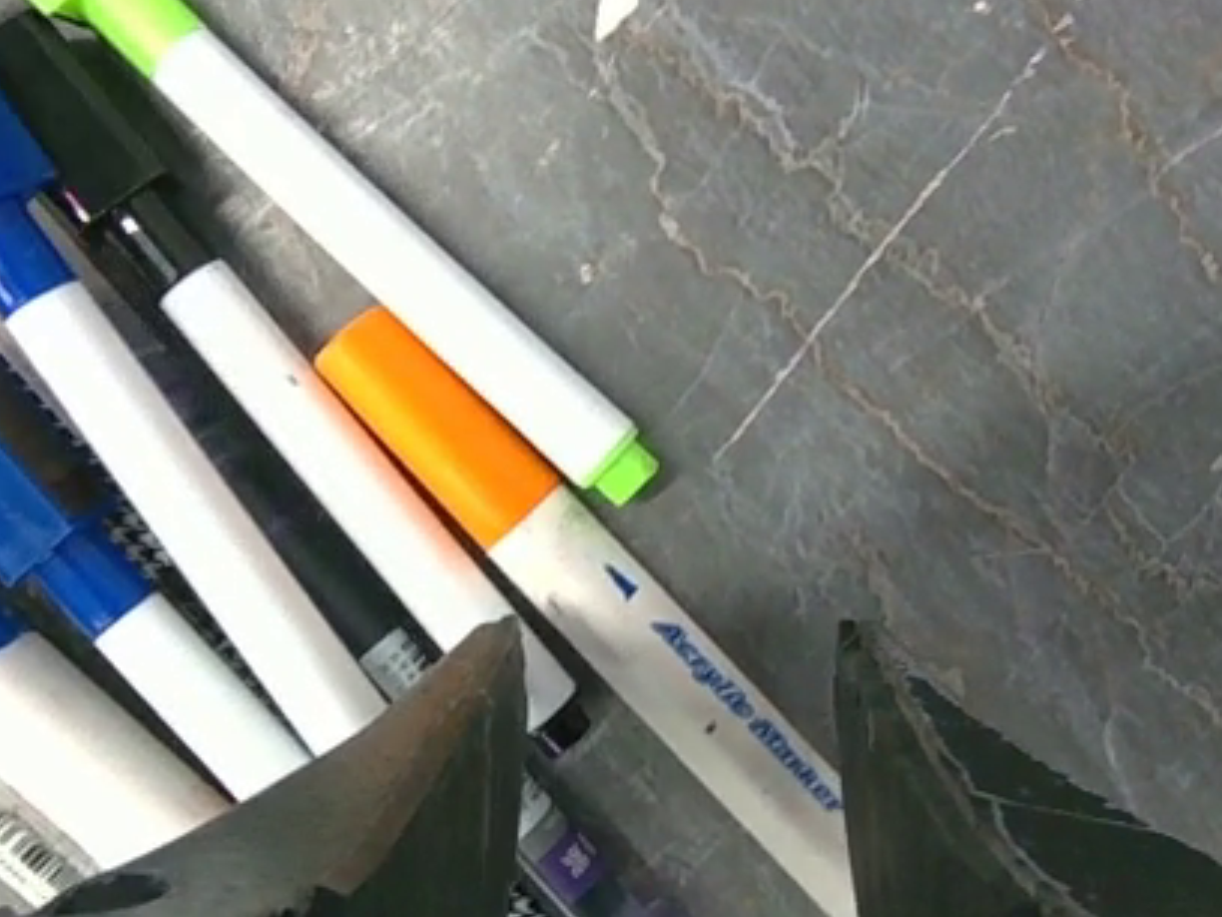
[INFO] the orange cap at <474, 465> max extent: 2.9 centimeters
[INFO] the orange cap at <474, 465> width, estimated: 1.1 centimeters
